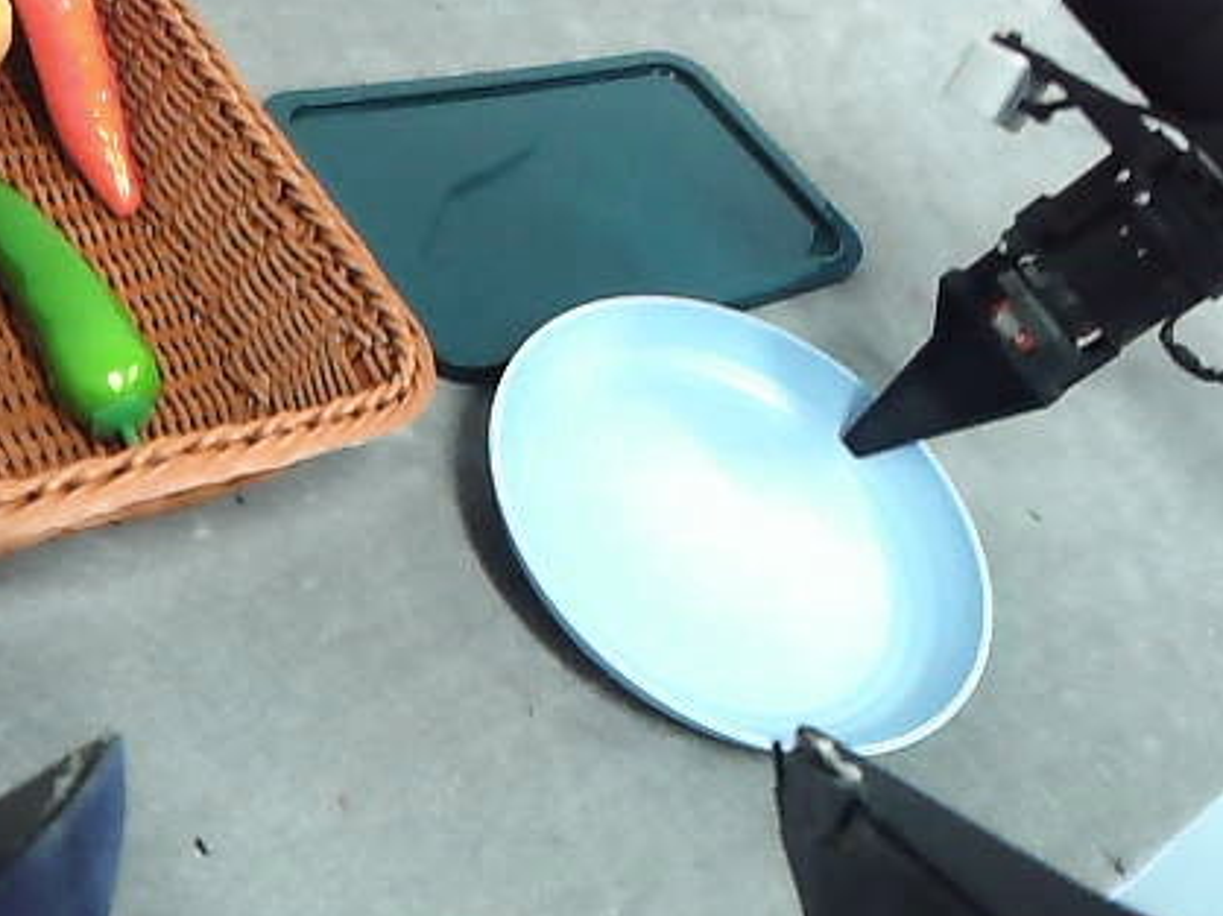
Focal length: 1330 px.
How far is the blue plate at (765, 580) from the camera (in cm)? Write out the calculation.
True span: about 19.8 cm
Edges: (537, 331), (932, 726)
Span in the image = sqrt((932 - 537)^2 + (726 - 331)^2) = 559 px
Distance = focal length * true span / span in the image = 1330 * 19.8 / 559 = 47.1 cm
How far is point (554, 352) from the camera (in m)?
0.504
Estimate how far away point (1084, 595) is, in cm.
55.4
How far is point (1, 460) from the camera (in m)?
0.400
